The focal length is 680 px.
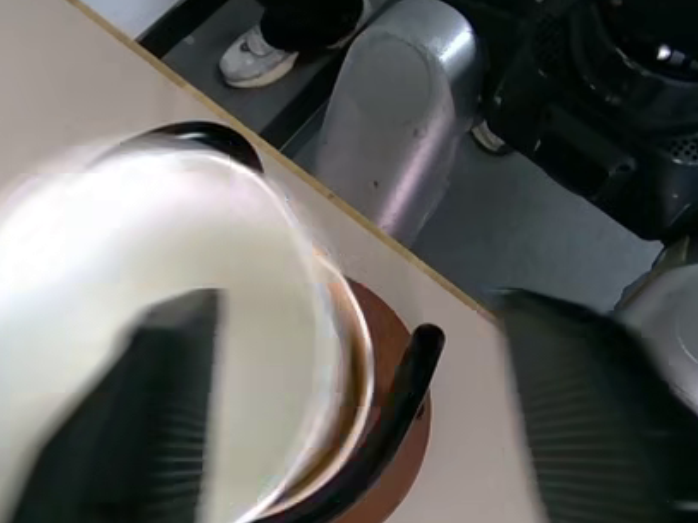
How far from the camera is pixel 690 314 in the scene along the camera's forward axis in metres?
0.36

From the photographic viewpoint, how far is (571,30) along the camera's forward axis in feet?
1.15

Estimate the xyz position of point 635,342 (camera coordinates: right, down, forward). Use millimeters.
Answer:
(33, 9, 81)

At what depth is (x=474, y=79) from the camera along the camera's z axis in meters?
0.40

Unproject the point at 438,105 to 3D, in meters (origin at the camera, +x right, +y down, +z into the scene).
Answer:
(0.052, -0.092, 0.403)

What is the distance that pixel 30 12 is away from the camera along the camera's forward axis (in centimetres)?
30.9

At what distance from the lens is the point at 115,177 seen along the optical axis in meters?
0.15

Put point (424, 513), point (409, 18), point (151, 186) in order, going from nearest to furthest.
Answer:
point (151, 186), point (424, 513), point (409, 18)

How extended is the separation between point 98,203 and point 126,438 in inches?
4.05

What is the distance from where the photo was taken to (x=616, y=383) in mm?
75

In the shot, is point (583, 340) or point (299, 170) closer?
point (583, 340)

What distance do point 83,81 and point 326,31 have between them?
81.4 cm

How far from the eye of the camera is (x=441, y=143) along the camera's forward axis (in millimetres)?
421

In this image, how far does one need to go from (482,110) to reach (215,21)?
2.829ft

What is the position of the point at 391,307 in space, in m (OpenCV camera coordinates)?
(0.016, 0.018, 0.259)

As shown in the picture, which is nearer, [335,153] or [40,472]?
[40,472]

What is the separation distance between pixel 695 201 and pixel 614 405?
13.00 inches

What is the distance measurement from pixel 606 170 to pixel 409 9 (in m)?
0.14

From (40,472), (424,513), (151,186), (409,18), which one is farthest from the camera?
(409,18)

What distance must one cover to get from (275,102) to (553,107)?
2.535ft

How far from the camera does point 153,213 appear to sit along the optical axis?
6.26 inches

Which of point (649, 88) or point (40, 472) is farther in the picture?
point (649, 88)

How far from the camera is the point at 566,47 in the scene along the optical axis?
35.6 centimetres
